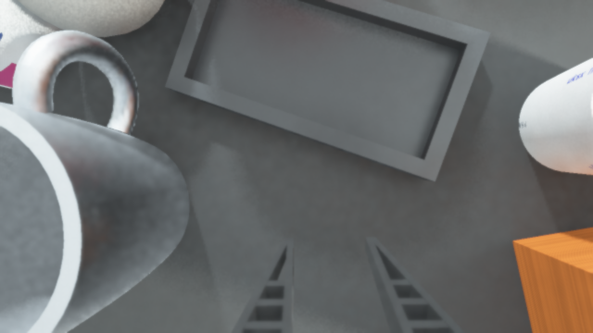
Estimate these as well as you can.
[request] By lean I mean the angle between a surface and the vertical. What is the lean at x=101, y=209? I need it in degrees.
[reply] 0
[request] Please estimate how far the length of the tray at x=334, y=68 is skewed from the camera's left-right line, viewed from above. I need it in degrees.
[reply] 20
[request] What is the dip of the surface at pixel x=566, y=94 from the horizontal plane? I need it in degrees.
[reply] 87
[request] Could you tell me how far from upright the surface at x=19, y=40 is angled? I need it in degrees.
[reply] 0
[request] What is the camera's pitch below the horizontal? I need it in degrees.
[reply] 84
